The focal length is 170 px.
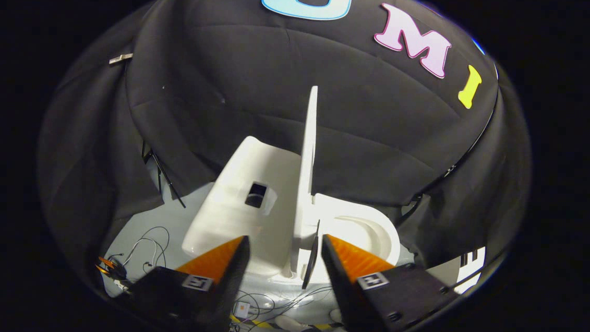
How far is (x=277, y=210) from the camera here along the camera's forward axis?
335mm

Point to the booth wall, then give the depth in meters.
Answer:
[261,96], 0.580 meters

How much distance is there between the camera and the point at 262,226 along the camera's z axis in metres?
0.294

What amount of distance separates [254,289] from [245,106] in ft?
3.110

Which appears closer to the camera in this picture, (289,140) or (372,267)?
(372,267)

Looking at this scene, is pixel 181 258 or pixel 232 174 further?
pixel 181 258

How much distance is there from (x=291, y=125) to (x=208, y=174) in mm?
636

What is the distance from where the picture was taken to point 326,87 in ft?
1.786

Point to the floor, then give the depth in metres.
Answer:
(177, 222), 0.792 metres

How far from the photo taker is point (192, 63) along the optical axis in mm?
456

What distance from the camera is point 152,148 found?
709 mm

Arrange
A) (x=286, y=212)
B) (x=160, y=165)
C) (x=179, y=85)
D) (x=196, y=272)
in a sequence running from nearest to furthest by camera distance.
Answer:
(x=196, y=272)
(x=286, y=212)
(x=179, y=85)
(x=160, y=165)

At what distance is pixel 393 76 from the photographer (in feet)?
1.542

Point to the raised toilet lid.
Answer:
[310, 143]

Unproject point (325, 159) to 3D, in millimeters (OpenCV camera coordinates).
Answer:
(144, -33, 801)

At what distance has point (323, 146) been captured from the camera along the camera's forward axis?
2.443ft

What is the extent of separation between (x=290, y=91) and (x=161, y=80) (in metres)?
0.598

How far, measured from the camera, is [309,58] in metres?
0.462

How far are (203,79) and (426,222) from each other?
63.94 inches

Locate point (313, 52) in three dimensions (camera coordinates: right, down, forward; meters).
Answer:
(0.069, -0.428, 0.444)
